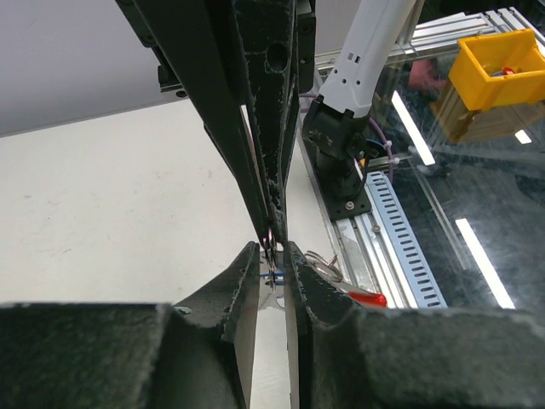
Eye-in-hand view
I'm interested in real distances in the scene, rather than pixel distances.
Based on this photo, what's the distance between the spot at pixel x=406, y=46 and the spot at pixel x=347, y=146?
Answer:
16.6 in
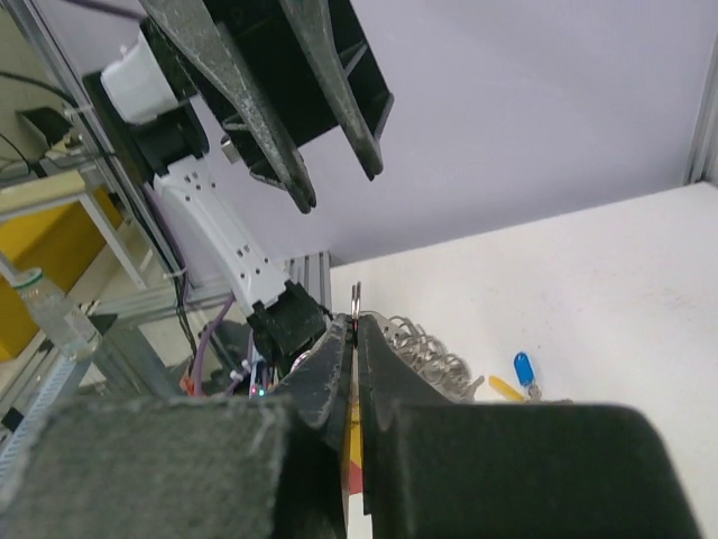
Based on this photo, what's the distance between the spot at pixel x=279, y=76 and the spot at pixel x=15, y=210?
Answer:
83.4 in
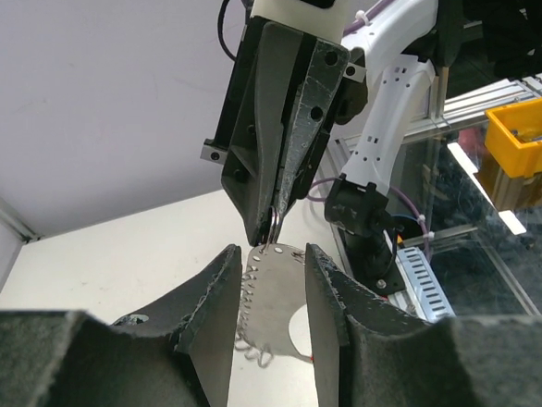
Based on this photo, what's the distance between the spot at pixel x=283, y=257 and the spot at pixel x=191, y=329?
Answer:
4.4 in
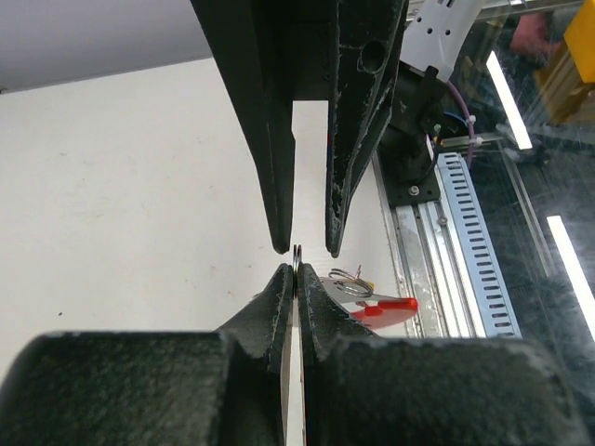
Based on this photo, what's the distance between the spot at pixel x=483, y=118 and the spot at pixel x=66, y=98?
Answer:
28.1 in
